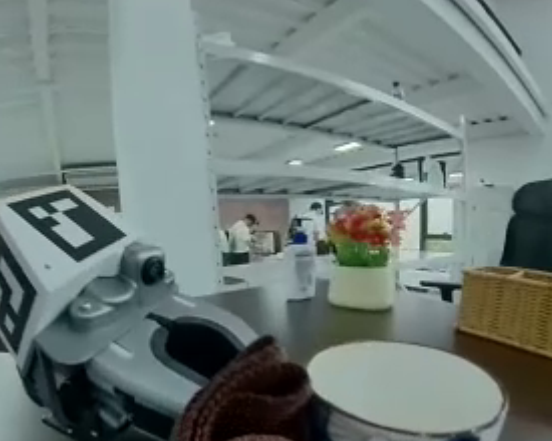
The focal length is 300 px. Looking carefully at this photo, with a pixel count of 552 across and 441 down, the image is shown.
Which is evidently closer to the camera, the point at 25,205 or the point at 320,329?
the point at 25,205

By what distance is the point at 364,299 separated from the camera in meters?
0.55

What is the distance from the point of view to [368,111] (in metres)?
1.74

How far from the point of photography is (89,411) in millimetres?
125

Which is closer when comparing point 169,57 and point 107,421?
point 107,421

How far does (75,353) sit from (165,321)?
56mm

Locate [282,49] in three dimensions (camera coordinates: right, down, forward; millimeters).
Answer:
(92, -1517, 2713)

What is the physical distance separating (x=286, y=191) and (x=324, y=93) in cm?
53.8

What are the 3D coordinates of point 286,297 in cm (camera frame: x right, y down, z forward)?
(2.4, 16.0, 63.3)

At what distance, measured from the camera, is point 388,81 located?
3564mm

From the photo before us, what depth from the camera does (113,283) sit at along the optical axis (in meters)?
0.14

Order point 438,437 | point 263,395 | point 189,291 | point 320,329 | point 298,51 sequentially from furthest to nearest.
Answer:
point 298,51 → point 189,291 → point 320,329 → point 263,395 → point 438,437

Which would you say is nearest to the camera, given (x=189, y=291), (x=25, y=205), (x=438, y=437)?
(x=438, y=437)

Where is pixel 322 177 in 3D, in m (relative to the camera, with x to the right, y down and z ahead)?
(0.186, -0.175, 1.286)

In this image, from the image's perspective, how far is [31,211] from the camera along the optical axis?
0.12 meters

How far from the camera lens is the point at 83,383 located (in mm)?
119

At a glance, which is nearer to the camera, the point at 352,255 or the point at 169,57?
the point at 352,255

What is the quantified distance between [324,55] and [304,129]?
139.2cm

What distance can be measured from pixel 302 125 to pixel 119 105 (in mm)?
1262

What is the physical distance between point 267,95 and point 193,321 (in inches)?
58.79

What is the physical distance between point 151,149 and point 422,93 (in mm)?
3859

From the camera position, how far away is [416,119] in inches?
72.30

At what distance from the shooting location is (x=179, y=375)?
4.70 inches
